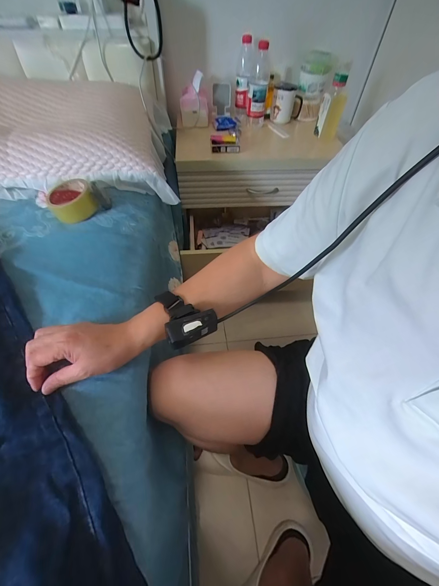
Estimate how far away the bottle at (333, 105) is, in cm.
81.9
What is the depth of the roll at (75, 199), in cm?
54.9
